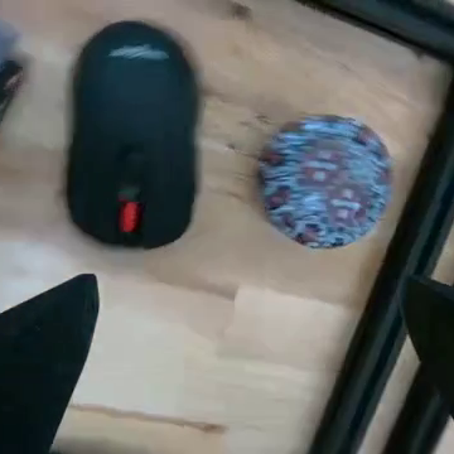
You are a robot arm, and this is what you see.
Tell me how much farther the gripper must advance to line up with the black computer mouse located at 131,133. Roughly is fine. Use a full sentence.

Looking down the gripper's axis, the fingertips are behind the black computer mouse located at 131,133 by 8 centimeters.

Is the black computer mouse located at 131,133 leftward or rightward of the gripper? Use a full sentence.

The black computer mouse located at 131,133 is positioned to the gripper's left.

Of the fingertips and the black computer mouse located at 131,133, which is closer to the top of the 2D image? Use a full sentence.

The black computer mouse located at 131,133 is closer to the top edge than the fingertips.

